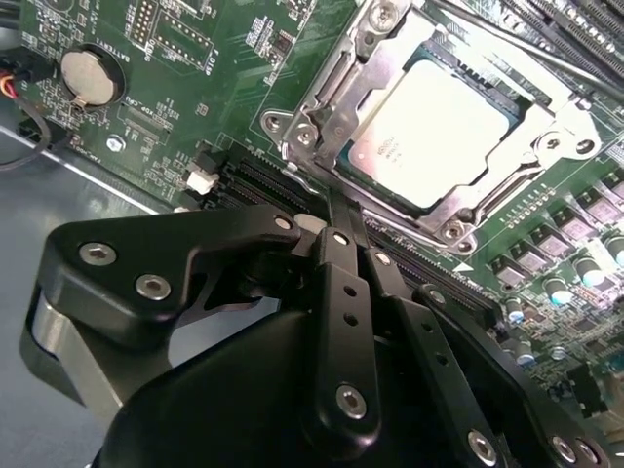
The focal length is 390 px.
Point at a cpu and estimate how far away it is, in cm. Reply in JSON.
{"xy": [433, 136], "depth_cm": 13.1}
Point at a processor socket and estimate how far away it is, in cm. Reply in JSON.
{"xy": [321, 117], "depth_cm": 13.7}
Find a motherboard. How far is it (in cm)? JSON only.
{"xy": [194, 58], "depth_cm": 13.7}
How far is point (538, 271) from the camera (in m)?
0.167
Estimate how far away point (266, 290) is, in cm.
11.0
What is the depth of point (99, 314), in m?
0.066
